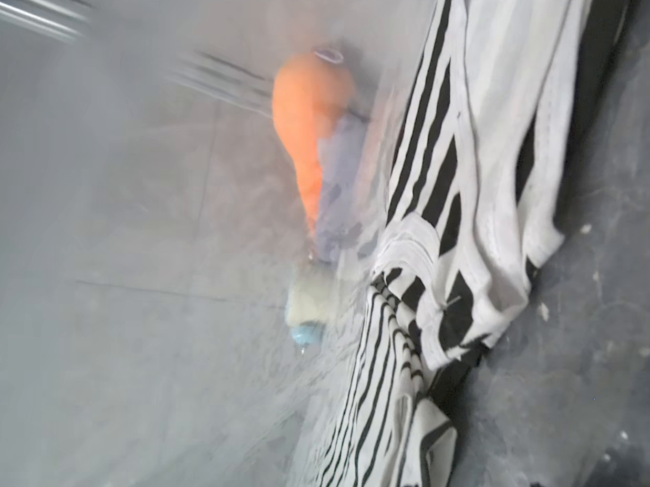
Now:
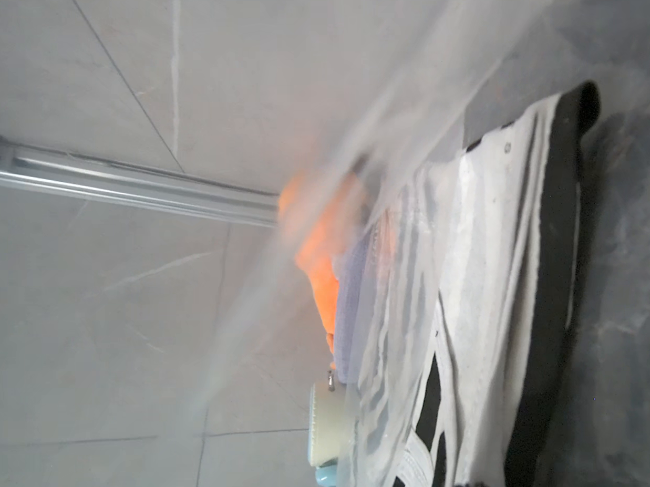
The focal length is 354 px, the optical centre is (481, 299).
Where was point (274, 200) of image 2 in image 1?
[267, 86]
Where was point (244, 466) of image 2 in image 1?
[224, 330]
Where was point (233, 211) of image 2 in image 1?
[222, 88]
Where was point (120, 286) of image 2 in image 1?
[108, 141]
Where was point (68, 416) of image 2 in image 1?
[59, 256]
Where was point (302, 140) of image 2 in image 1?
[302, 22]
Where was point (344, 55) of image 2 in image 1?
out of view
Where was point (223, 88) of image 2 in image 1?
out of view
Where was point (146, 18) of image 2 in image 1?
out of view
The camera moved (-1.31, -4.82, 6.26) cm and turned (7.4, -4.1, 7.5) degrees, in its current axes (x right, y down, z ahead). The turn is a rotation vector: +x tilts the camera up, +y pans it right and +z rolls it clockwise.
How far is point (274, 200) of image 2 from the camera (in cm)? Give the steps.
Same point in image 1: (267, 86)
Lens distortion: small, but non-square pixels can throw off triangulation
Depth: about 48.4 cm
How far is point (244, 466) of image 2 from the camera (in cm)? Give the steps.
Same point in image 1: (224, 330)
Lens distortion: small, but non-square pixels can throw off triangulation
Depth: about 45.6 cm
